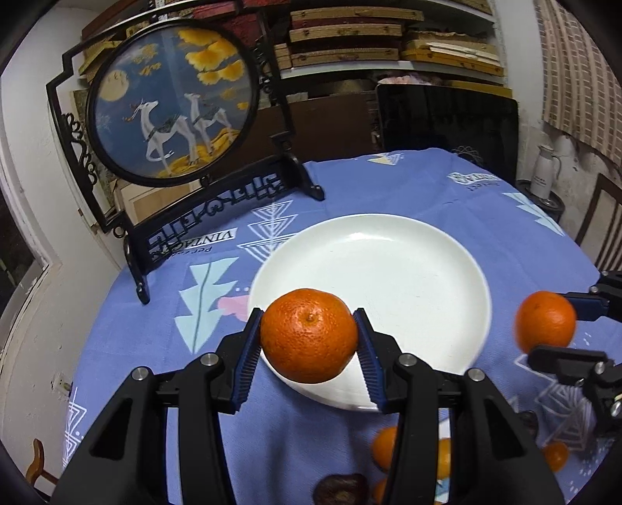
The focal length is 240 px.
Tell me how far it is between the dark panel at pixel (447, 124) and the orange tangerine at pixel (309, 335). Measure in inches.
50.4

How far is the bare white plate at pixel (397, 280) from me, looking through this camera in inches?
10.5

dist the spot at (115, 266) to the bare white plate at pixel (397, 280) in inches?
58.2

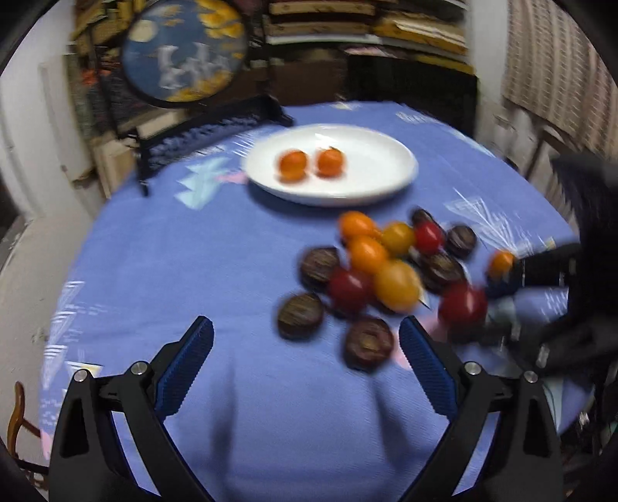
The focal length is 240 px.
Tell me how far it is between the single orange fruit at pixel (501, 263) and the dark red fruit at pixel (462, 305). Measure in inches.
4.2

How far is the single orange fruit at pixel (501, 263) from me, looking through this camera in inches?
7.0

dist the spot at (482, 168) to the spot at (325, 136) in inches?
12.6

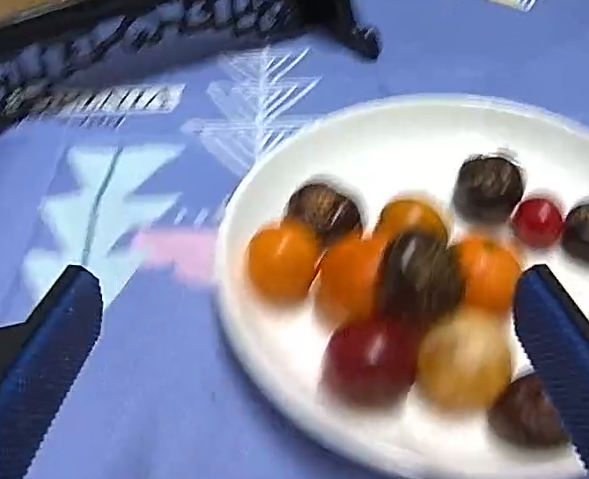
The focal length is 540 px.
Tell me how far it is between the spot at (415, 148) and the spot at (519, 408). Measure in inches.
7.6

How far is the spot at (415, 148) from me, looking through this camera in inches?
13.4

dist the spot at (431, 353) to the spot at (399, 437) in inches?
1.5

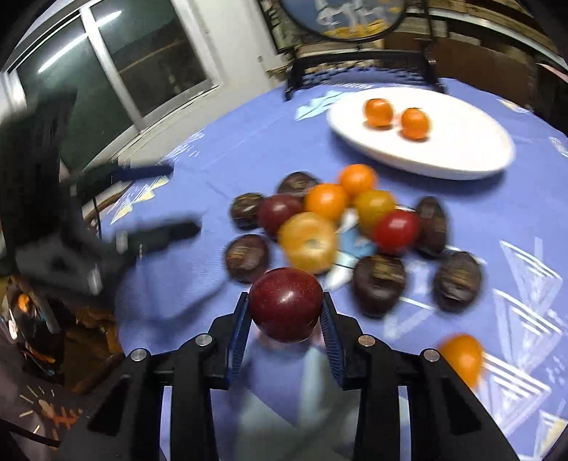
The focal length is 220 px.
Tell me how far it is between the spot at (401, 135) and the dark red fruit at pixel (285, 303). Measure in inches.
10.3

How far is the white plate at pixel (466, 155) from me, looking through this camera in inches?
7.5

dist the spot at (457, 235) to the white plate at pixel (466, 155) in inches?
5.2

